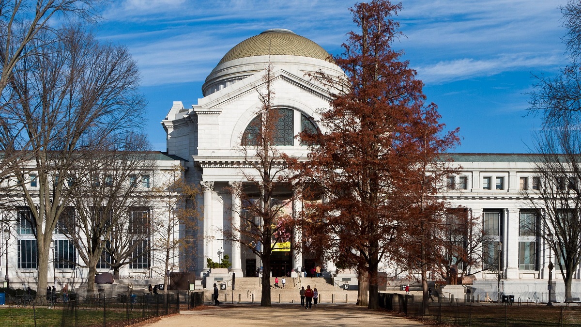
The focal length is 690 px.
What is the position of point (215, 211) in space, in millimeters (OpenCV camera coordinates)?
(-7817, 5009, 71938)

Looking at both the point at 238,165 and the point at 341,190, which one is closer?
the point at 341,190

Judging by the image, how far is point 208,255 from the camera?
229ft

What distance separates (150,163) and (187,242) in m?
11.7

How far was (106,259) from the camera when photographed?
75.9m

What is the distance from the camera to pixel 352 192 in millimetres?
40031

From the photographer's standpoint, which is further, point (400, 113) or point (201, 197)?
point (201, 197)

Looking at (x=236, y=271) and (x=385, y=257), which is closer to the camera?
(x=385, y=257)

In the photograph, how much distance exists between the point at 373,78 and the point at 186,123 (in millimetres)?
40342

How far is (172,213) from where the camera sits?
66188 millimetres

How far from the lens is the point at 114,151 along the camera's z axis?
158 feet

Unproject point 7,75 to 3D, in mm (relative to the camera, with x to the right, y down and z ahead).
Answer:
(-11106, -3439, 27016)

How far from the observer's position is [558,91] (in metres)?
25.6

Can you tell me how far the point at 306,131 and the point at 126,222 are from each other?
24991mm

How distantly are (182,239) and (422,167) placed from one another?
2877cm

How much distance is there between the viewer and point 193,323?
2969 cm

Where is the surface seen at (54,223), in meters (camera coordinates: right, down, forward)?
(-13.81, 3.49, 40.38)

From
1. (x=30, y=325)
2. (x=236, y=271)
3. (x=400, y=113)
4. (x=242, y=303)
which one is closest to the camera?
(x=30, y=325)

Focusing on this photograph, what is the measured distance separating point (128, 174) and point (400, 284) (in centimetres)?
2710

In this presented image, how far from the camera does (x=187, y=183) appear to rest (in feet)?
242

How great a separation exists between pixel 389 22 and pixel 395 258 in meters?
13.6

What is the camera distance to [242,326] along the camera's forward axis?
28469 millimetres

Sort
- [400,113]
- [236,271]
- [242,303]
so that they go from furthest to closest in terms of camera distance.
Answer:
[236,271], [242,303], [400,113]
